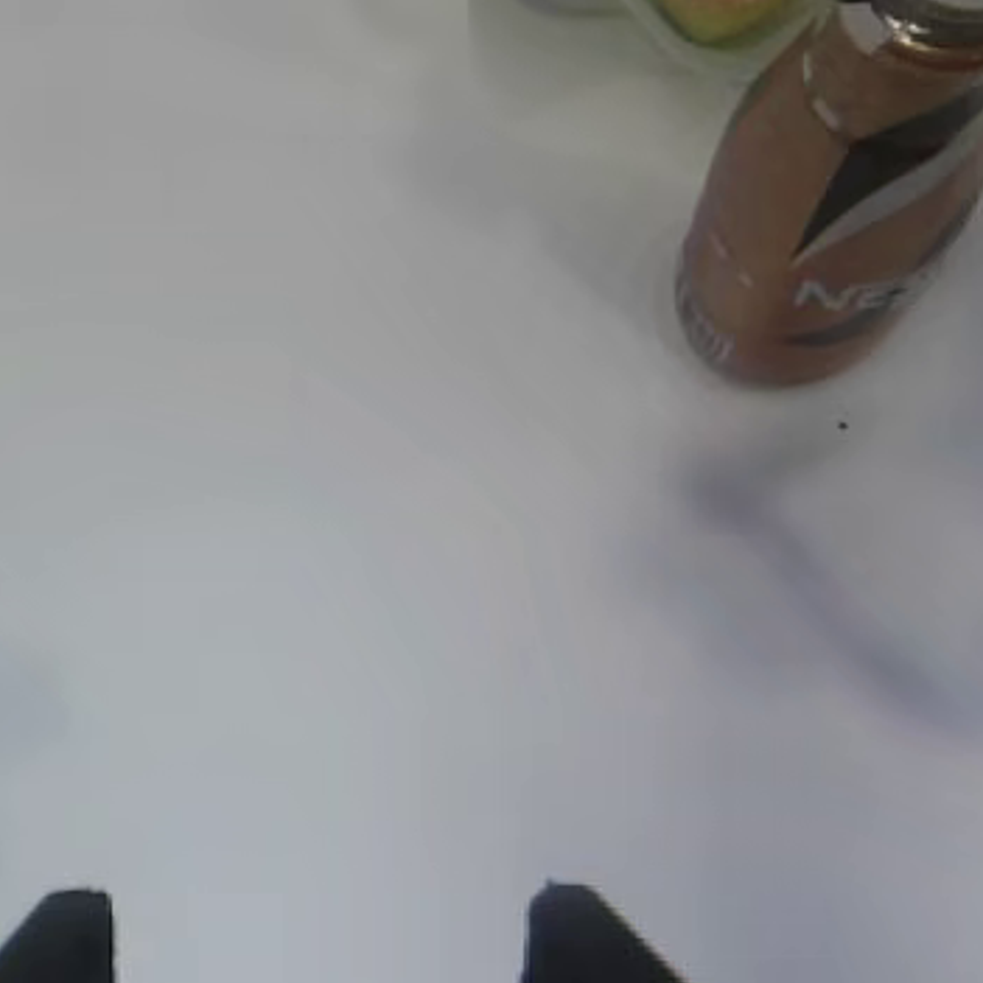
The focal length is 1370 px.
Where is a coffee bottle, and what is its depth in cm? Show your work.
Pixel: (844, 186)
Edges: (731, 124), (969, 216)
Apparent size = sqrt((969 - 731)**2 + (216 - 124)**2) = 255 px
True size ~ 5.4 cm
Distance = focal length * true size / apparent size = 1370 * 5.4 / 255 = 29.0 cm
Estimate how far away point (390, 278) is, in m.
0.396
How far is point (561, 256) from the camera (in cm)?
39.1
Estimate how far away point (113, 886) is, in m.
0.367
